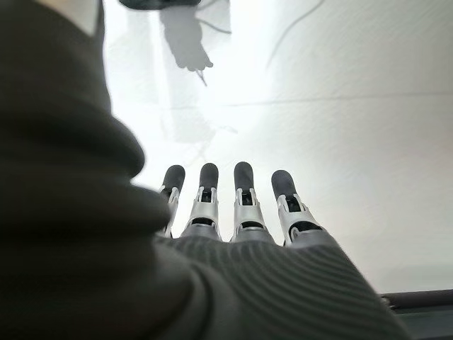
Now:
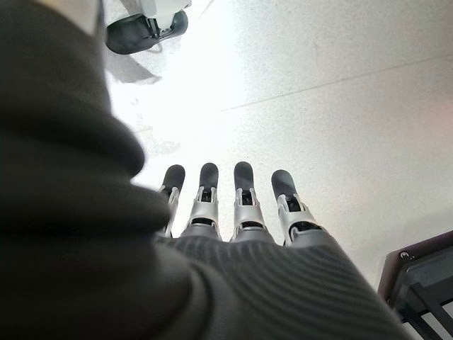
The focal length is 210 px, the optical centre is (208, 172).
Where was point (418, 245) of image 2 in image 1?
[403, 295]
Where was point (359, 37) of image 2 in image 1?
[366, 54]
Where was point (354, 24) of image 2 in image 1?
[362, 39]
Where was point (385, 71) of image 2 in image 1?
[392, 98]
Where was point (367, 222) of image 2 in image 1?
[348, 256]
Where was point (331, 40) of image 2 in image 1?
[332, 54]
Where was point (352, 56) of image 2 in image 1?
[354, 74]
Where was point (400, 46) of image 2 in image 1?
[416, 72]
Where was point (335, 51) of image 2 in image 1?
[335, 66]
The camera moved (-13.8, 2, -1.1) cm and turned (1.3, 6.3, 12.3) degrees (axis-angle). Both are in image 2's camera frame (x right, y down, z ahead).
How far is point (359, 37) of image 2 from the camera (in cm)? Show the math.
In image 1: (366, 54)
Lens distortion: small
With the camera's turn undone = (366, 54) rotated by (-1.3, -6.3, -12.3) degrees = (306, 41)
Disparity in x = 306 - 359 = -53 px
Pixels from centre = 306 - 208 = 98 px
Depth = (focal length * move right - pixels from centre * move ahead) / disparity = (210 * (-13.8) - 98 * (-1.1)) / (-53) = (-2898 - (-107.8)) / (-53) = -2790.2 / (-53) = 52.6 cm
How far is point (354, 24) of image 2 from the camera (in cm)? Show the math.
In image 1: (362, 39)
Lens distortion: small
With the camera's turn undone = (362, 39) rotated by (-1.3, -6.3, -12.3) degrees = (299, 29)
Disparity in x = 299 - 354 = -55 px
Pixels from centre = 299 - 208 = 91 px
Depth = (focal length * move right - pixels from centre * move ahead) / disparity = (210 * (-13.8) - 91 * (-1.1)) / (-55) = (-2898 - (-100.1)) / (-55) = -2797.9 / (-55) = 50.9 cm
